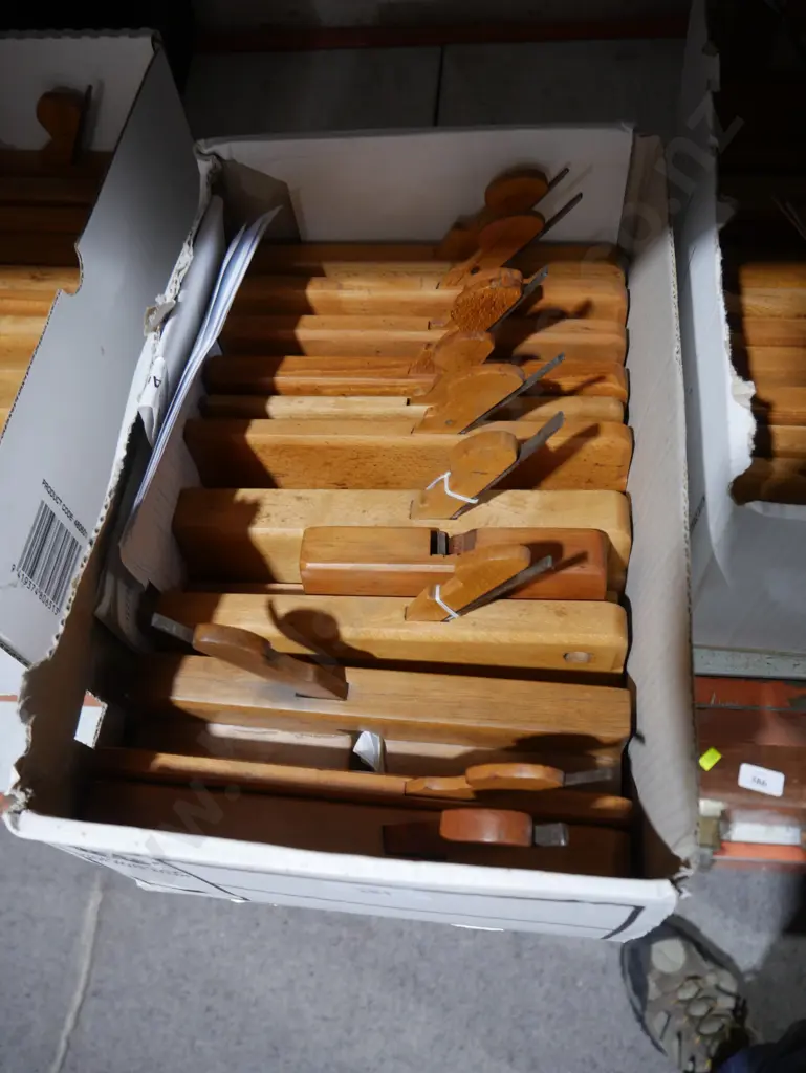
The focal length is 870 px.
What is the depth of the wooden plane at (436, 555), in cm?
46.3
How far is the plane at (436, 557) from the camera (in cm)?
46.3
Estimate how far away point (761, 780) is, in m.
0.824
